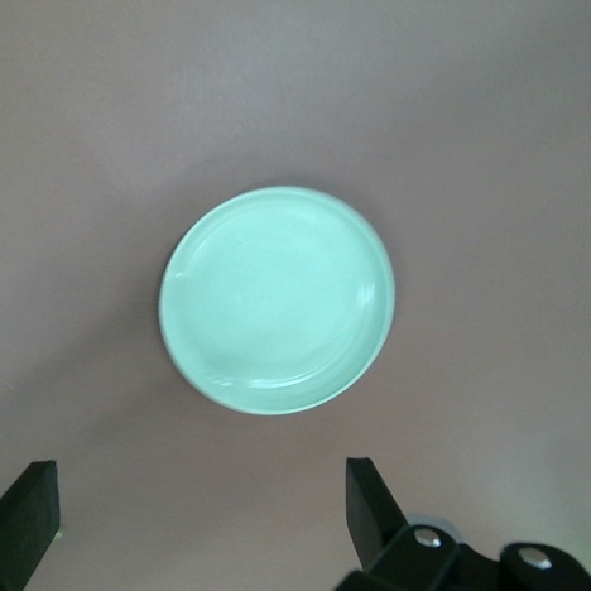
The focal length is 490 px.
Operator: After a 64 cm push forward along its pointing axis, is the end effector still shy of the green plate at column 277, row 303? (Y/N)
Robot: N
Operator: Which direction and how far sideways to align the fingertips with the green plate in cm?
Robot: right by 5.2 cm
Operator: Say whether I should move up or down, in my camera's view, to point at the green plate.
Robot: up
